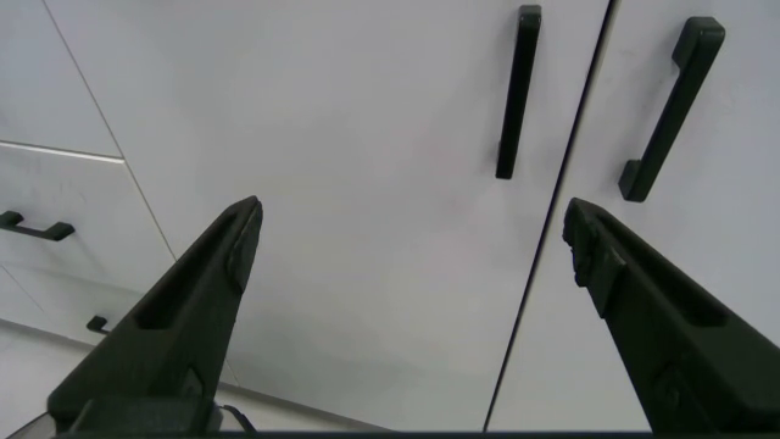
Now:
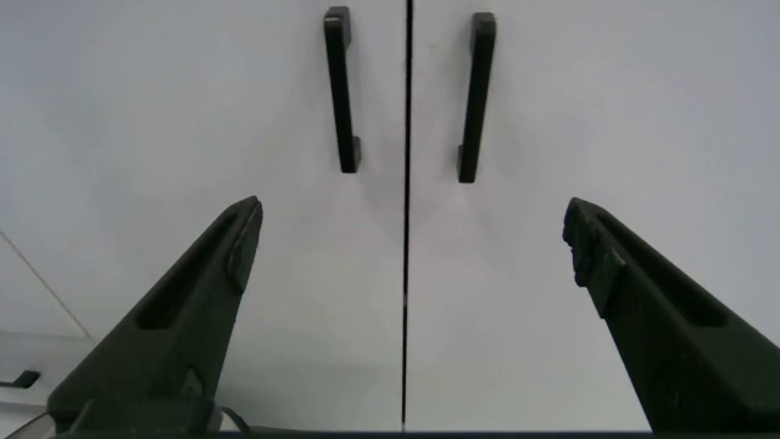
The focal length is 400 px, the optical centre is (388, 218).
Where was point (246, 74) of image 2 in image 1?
[413, 71]
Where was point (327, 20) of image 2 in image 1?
[521, 19]
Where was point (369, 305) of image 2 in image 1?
[482, 314]
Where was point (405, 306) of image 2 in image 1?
[520, 320]
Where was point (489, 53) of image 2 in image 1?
[709, 62]
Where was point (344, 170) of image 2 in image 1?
[498, 175]
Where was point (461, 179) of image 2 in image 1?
[627, 197]
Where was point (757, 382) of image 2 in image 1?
on the gripper
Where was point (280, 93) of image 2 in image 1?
[444, 91]
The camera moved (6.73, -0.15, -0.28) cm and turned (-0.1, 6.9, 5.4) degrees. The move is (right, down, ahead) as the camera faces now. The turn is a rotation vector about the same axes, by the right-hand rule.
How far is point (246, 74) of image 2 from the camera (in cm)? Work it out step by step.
Match in image 1: (413, 71)
Lens distortion: small
Without the rotation = (413, 71) rotated by (0.1, -6.9, -5.4) degrees = (351, 71)
Disparity in x = 351 - 246 = 105 px
Pixels from centre = 351 - 388 = -37 px
Depth = (focal length * move right - pixels from centre * move ahead) / disparity = (400 * 6.73 - (-37) * (-0.28)) / 105 = (2692 - 10.36) / 105 = 2681.64 / 105 = 25.5 cm
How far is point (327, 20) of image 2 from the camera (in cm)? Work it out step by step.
Match in image 1: (521, 19)
Lens distortion: small
Without the rotation = (521, 19) rotated by (0.1, -6.9, -5.4) degrees = (451, 15)
Disparity in x = 451 - 327 = 124 px
Pixels from centre = 451 - 388 = 63 px
Depth = (focal length * move right - pixels from centre * move ahead) / disparity = (400 * 6.73 - 63 * (-0.28)) / 124 = (2692 - (-17.64)) / 124 = 2709.64 / 124 = 21.9 cm
